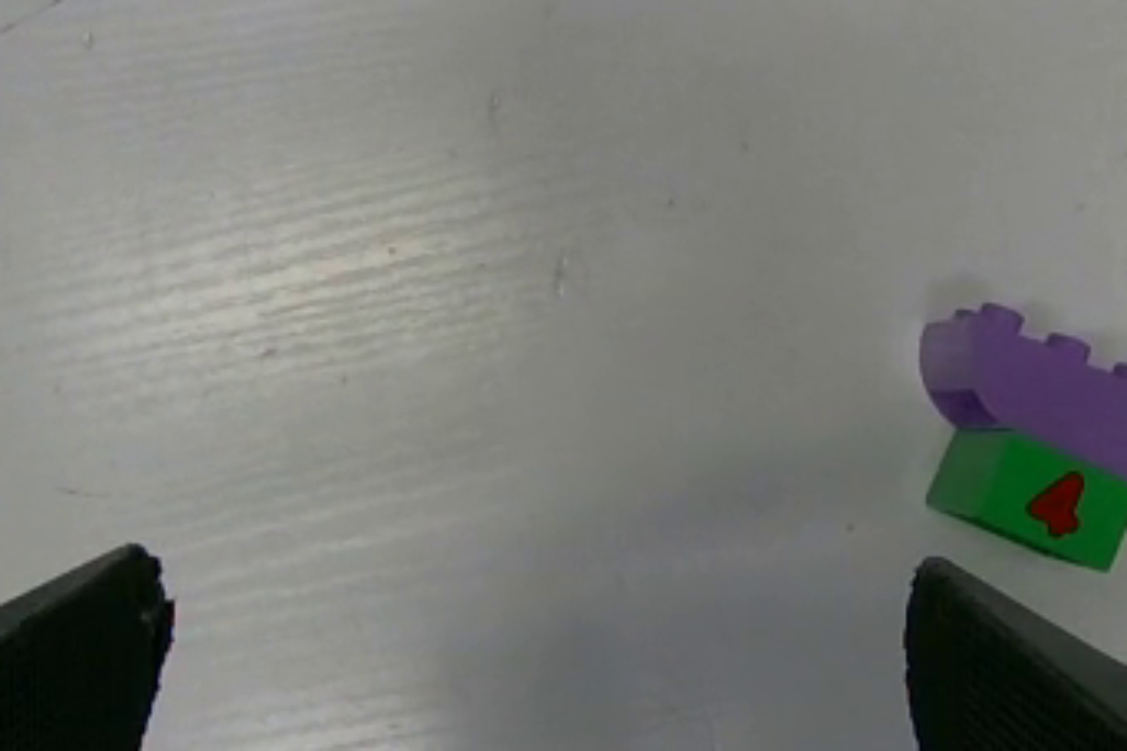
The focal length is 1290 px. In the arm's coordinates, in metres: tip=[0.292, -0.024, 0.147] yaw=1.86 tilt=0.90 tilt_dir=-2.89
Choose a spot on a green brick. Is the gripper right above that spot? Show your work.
Green brick: at (996, 472)
Going straight down, the gripper lands at: (528, 511)
Gap right in the image ≈ 0.096 m
Gap up in the image ≈ 0.011 m
Image right, in the arm's axes = (cos(yaw), sin(yaw)) = (cos(1.86), sin(1.86)) = (-0.285, 0.958)
Image up, in the arm's axes = (-sin(yaw), cos(yaw)) = (-0.958, -0.285)
Move = gap right × image right + gap up × image up = 0.096 × (-0.285, 0.958) + 0.011 × (-0.958, -0.285) = (-0.038, 0.089) m
Target = tip + move = (0.292, -0.024) + (-0.038, 0.089) = (0.254, 0.065) m
Length of the move = √((-0.038)² + 0.089²) = 0.097 m
Lined up (within 0.02 m)? 0.097 ≥ 0.02, so no
